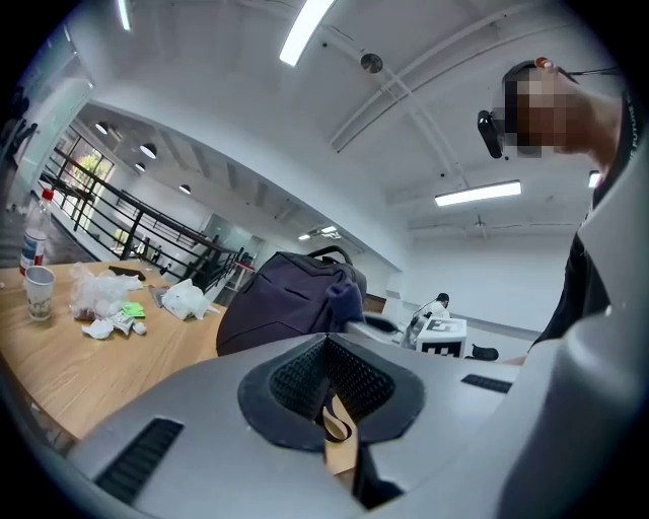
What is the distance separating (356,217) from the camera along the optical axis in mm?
2832

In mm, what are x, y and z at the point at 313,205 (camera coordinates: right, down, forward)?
(-198, -868, 2424)

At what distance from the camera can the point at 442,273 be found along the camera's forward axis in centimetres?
280.0

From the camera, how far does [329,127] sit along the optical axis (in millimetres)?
2194

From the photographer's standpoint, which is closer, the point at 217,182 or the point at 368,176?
the point at 368,176

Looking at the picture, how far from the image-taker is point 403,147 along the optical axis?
6.517 ft

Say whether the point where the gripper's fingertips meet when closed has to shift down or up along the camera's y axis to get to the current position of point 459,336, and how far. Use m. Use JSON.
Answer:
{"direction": "down", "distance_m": 0.045}

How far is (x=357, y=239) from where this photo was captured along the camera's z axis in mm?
2919

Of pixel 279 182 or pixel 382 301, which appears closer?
pixel 279 182

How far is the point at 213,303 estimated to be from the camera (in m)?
0.729

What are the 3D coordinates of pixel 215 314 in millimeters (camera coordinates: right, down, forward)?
(-532, 273, 622)

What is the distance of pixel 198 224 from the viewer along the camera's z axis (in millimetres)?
5049

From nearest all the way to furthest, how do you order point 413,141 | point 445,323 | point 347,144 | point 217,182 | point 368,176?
point 445,323
point 413,141
point 347,144
point 368,176
point 217,182

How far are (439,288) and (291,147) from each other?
3.879m

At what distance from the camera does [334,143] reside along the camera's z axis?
242.9cm

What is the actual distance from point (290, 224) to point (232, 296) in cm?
421.1

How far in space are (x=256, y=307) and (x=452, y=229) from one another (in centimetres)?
370.1

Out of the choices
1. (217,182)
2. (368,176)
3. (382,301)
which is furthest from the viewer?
(217,182)

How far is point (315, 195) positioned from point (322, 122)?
134.2 cm

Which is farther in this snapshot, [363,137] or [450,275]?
[450,275]

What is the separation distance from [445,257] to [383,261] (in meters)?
1.390

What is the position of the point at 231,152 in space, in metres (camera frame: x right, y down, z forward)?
(-1.380, -1.553, 1.777)

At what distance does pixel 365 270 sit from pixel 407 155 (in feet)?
10.996

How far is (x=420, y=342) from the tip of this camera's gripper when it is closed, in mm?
142

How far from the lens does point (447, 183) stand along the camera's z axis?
2.072 m

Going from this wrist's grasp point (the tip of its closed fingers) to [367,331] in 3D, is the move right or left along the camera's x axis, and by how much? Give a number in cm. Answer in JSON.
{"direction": "right", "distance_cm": 5.8}

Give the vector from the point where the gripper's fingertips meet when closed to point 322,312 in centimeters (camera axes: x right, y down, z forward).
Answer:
(-1.3, 4.5, 15.7)
